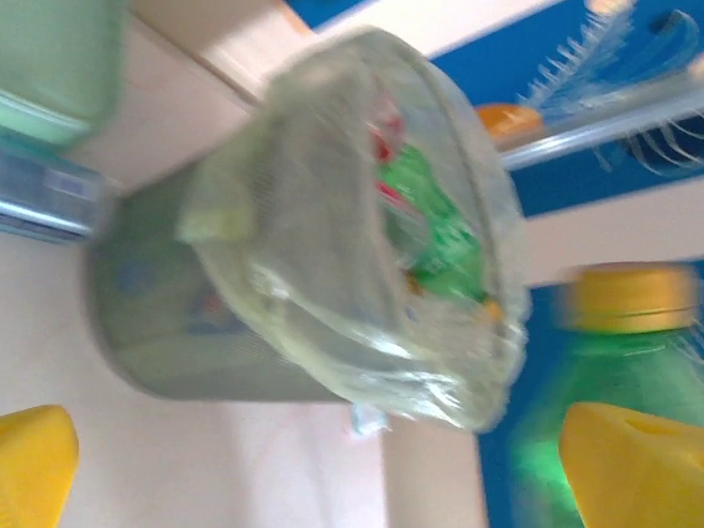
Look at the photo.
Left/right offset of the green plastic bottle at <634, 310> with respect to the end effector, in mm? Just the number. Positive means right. 90
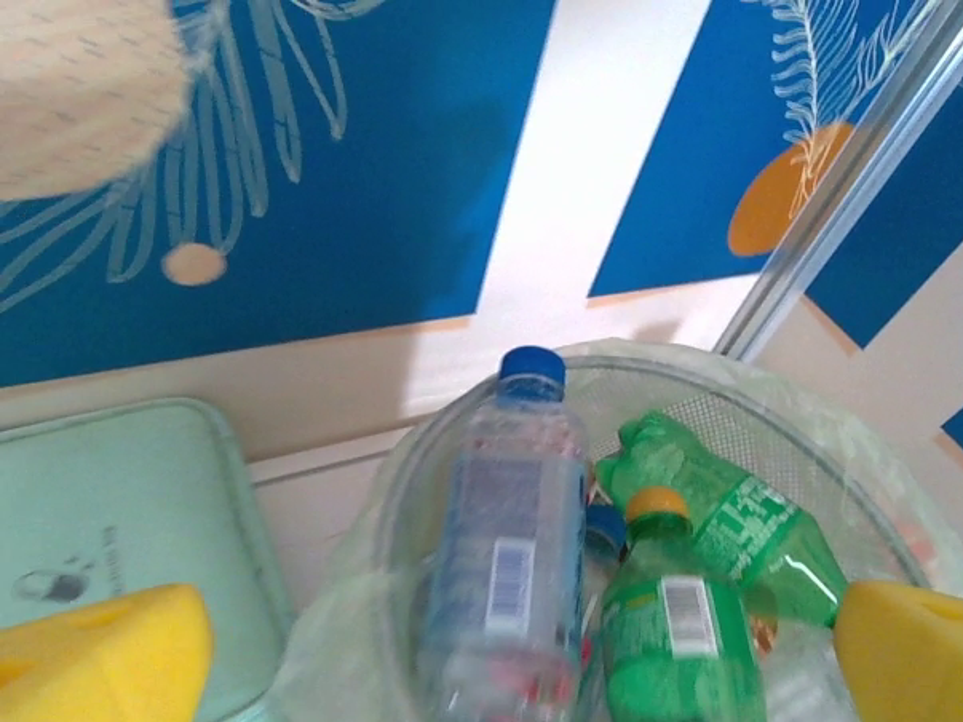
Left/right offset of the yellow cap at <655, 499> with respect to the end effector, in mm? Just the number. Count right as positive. 67
